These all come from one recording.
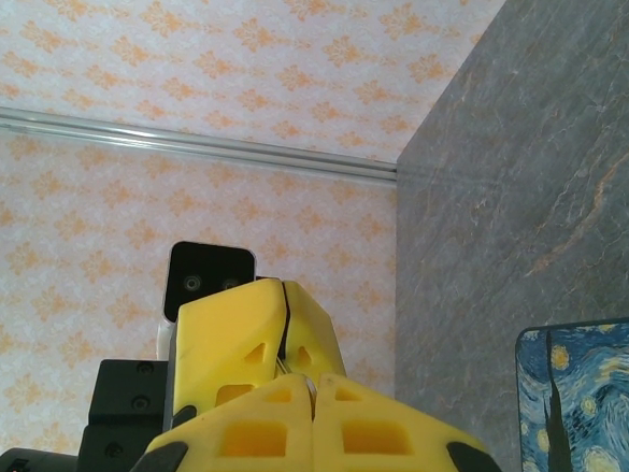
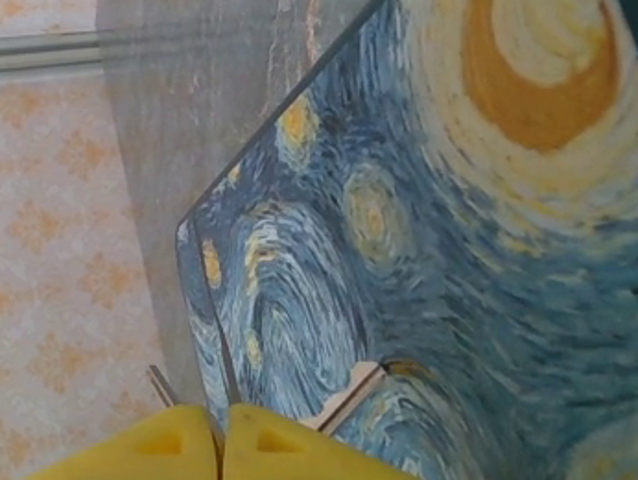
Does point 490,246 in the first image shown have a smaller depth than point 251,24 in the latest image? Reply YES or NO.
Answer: NO.
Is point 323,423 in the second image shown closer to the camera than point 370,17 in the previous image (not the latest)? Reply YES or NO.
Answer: YES.
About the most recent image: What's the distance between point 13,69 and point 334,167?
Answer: 28.8 inches.
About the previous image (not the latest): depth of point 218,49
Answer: 23.8 inches.
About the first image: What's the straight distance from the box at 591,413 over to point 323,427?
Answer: 7.4 inches.
